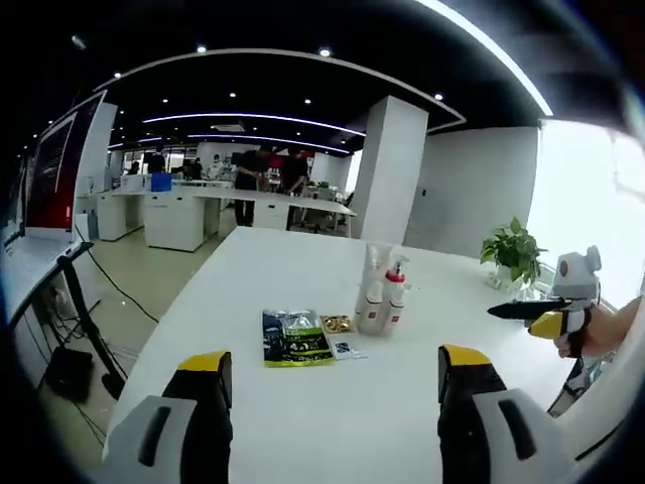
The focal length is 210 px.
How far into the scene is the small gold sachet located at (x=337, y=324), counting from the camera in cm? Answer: 44.2
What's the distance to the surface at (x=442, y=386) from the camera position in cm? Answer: 7.2
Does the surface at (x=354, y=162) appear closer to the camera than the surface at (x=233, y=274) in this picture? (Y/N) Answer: N
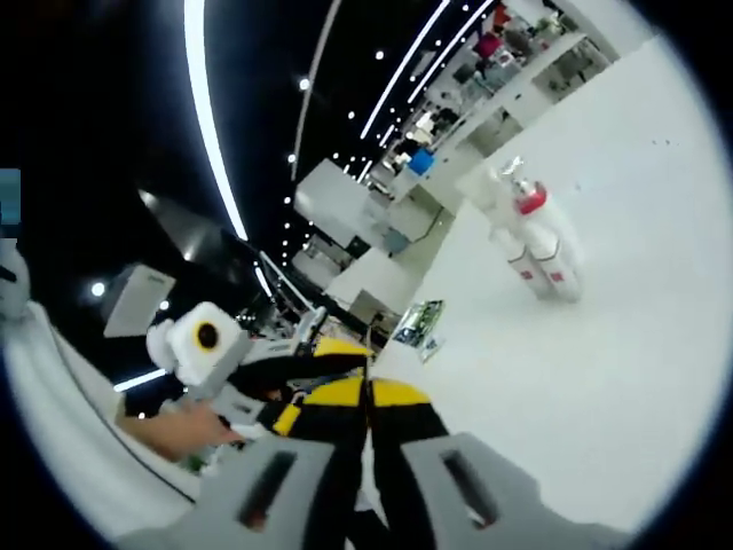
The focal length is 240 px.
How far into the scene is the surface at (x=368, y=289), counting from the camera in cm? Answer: 210.5
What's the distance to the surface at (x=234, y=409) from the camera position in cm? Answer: 14.1
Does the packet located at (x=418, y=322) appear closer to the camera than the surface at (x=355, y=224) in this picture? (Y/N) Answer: Y
